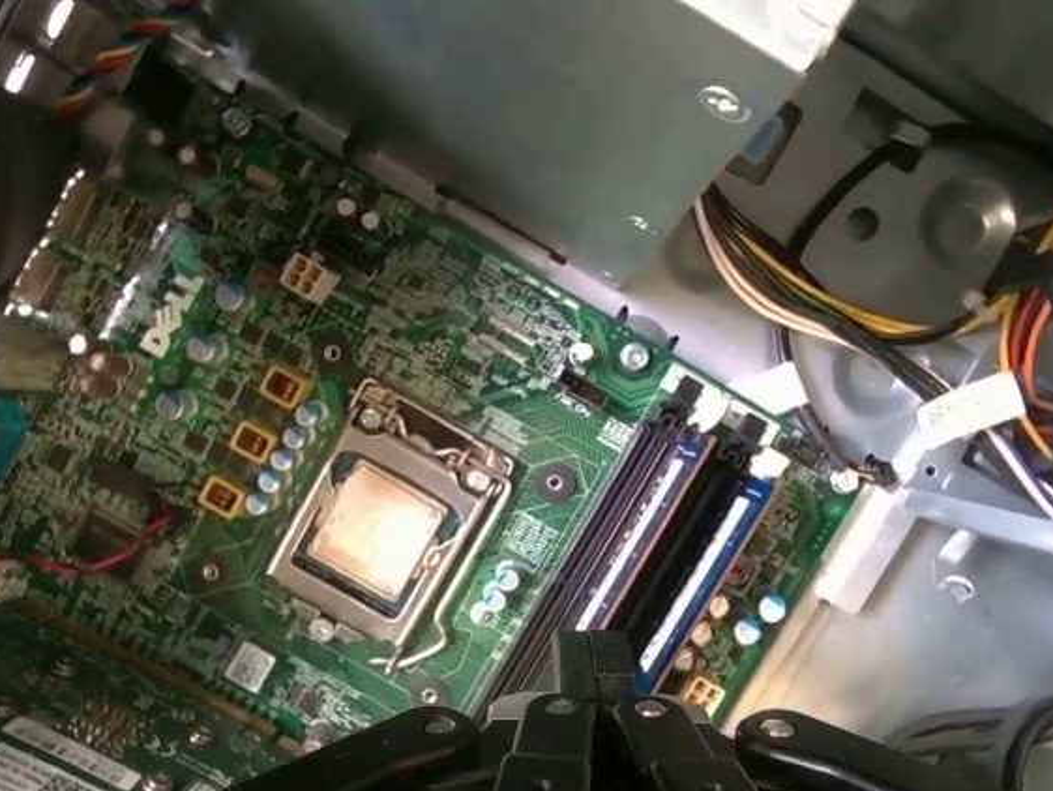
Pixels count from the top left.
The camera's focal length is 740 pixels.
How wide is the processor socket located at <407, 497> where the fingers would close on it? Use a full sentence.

The span of the processor socket located at <407, 497> from edge to edge is 5.0 cm.

